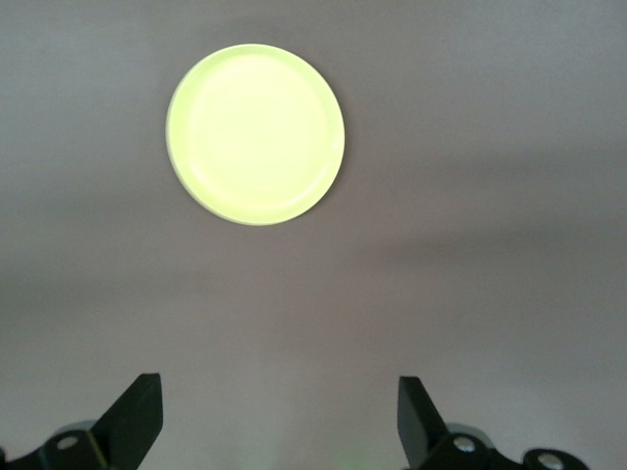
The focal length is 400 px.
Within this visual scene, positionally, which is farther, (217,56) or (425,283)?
(425,283)

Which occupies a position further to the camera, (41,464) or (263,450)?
(263,450)

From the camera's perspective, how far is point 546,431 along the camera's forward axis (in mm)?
564

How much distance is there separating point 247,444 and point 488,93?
1.820ft

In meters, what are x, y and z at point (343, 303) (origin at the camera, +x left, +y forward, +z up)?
(-0.037, 0.502, -0.086)

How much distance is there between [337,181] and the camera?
45.3 cm

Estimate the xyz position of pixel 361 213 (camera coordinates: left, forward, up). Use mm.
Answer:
(-56, 465, 25)

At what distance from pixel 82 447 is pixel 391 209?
1.311 feet

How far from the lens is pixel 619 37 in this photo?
0.406 metres

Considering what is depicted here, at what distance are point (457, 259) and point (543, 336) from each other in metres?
0.164

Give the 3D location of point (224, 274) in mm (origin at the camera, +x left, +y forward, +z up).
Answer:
(108, 490, -48)

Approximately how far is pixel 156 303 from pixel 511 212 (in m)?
0.443

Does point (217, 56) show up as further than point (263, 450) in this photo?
No

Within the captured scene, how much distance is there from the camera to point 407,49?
1.345 ft

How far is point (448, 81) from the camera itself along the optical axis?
0.420 metres

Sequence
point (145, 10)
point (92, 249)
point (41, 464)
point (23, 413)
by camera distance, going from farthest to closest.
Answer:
1. point (23, 413)
2. point (92, 249)
3. point (145, 10)
4. point (41, 464)

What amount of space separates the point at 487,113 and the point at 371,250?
19.6cm

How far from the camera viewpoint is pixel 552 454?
96 millimetres

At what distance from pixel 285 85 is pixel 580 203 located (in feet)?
1.177

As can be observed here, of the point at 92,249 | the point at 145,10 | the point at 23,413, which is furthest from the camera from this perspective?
the point at 23,413

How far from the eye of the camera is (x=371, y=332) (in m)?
0.515

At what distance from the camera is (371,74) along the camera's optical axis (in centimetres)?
41.8

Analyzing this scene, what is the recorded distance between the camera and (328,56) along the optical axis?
1.353 ft
